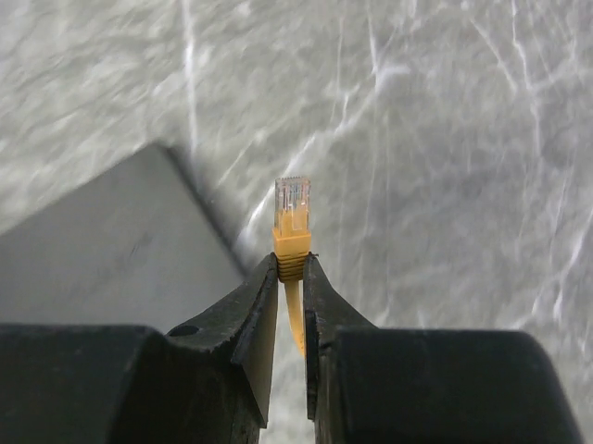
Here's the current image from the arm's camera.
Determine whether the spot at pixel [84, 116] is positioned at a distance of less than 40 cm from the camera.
yep

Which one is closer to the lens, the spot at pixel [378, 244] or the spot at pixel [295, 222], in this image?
the spot at pixel [295, 222]

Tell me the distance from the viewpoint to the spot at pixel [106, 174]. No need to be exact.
20 cm

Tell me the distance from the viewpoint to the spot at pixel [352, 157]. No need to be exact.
23 cm

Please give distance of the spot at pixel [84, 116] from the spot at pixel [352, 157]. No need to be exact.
17 cm

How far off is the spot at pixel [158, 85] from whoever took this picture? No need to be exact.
23 cm

